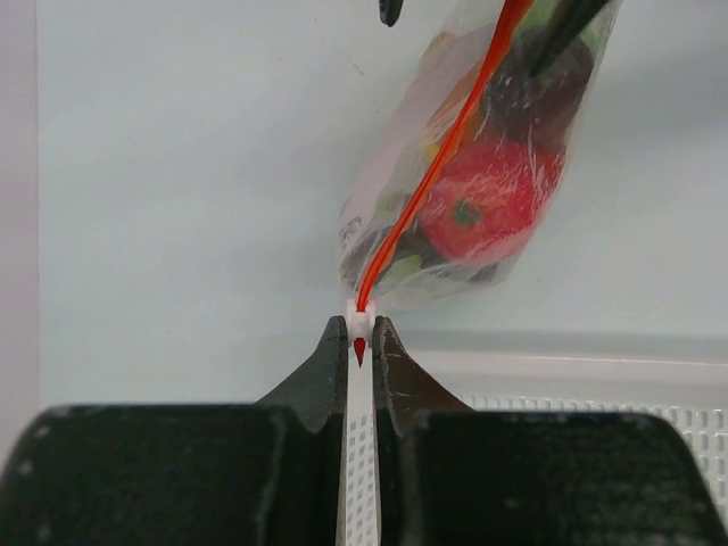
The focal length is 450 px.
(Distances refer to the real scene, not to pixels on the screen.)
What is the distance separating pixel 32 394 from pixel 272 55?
456 mm

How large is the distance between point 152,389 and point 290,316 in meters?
0.171

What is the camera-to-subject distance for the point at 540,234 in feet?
1.137

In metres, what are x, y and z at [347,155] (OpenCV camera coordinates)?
(-0.017, -0.106, 0.395)

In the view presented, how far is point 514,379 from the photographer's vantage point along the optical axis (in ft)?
1.118

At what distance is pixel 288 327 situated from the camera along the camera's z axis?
401mm

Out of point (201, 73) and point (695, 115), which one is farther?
point (201, 73)

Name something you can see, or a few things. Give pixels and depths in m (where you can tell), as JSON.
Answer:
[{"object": "bag", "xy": [393, 193]}, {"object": "red fruit", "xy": [489, 209], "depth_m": 0.192}, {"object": "zipper", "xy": [449, 141]}]

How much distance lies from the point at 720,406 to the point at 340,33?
432mm

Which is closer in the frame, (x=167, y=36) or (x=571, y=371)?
(x=571, y=371)

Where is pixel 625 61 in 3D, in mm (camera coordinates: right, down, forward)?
(205, -166, 340)

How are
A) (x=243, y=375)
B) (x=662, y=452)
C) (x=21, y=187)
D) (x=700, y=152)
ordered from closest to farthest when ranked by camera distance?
1. (x=662, y=452)
2. (x=700, y=152)
3. (x=243, y=375)
4. (x=21, y=187)

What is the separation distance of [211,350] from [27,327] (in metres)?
0.247

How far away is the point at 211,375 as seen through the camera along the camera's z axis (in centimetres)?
42.0

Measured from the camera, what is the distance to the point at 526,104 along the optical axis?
18.3 centimetres

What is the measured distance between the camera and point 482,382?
0.348 meters

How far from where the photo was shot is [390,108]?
387 mm

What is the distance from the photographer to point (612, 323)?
1.072 ft
